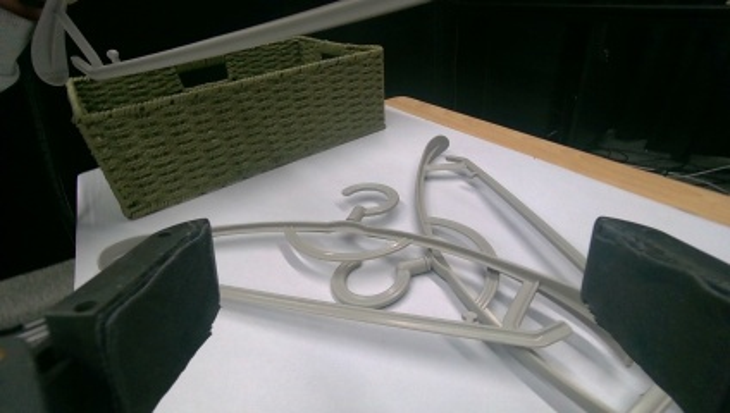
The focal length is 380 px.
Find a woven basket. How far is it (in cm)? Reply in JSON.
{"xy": [188, 126], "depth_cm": 41.8}
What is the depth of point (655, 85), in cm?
155.6
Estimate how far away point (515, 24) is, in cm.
141.0
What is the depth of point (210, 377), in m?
0.244
